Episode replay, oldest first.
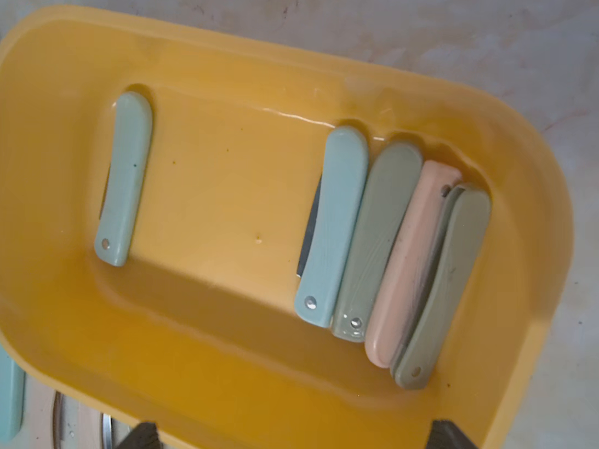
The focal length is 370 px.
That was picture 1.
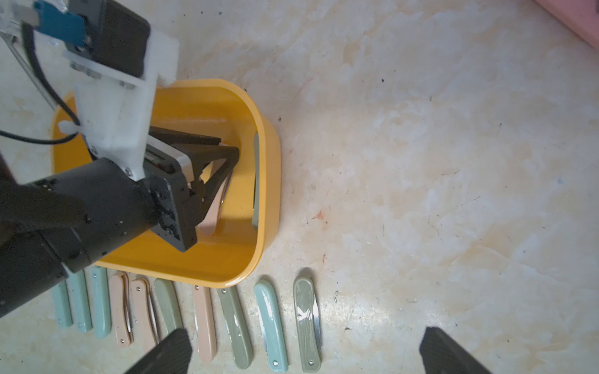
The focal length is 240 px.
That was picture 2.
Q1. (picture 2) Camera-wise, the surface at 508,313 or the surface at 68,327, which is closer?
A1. The surface at 508,313.

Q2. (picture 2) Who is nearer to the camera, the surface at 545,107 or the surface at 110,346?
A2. The surface at 545,107.

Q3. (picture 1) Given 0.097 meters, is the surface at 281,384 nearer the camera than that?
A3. Nope.

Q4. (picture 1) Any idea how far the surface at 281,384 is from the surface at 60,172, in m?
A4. 0.162 meters.

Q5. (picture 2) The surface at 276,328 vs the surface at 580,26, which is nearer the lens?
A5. The surface at 580,26.

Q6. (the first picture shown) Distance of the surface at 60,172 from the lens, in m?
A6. 0.196 meters.

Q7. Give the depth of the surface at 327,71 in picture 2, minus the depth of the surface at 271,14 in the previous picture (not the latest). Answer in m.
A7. 0.041 meters.

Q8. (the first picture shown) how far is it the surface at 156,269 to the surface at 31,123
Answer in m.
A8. 0.098 meters.

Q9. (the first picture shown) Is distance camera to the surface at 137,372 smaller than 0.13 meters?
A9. Nope.

